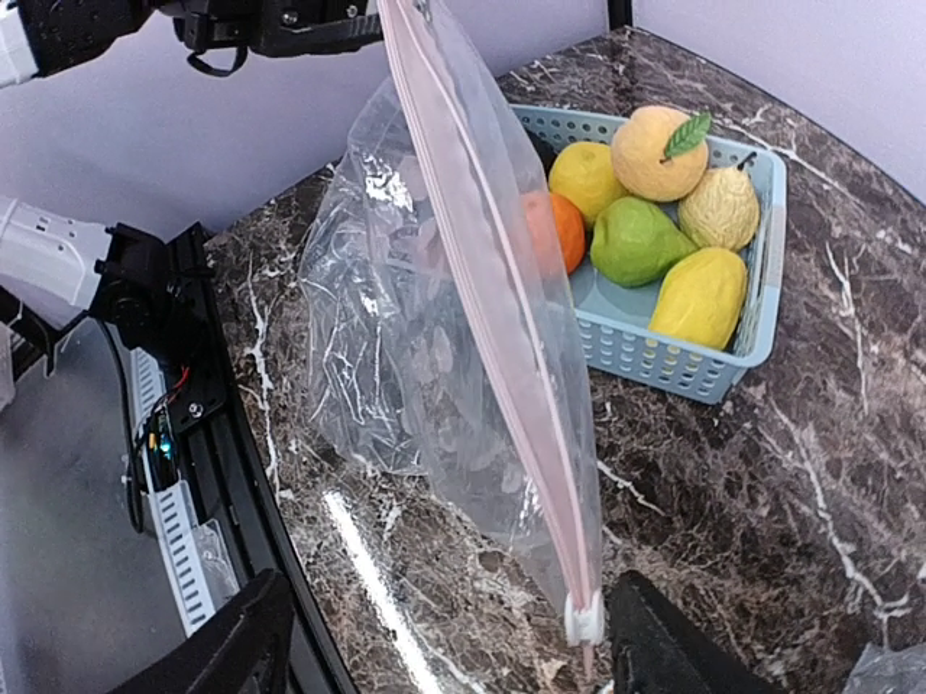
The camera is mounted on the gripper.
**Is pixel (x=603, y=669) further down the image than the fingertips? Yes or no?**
Yes

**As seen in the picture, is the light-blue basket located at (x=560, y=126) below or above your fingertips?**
Above

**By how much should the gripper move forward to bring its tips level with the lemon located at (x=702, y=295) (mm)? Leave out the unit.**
233

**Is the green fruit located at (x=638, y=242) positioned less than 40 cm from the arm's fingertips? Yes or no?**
Yes

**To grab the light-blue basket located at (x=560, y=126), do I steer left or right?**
right

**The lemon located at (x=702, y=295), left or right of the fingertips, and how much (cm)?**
right by 17.2

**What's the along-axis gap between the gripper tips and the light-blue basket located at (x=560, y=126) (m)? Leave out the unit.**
0.400

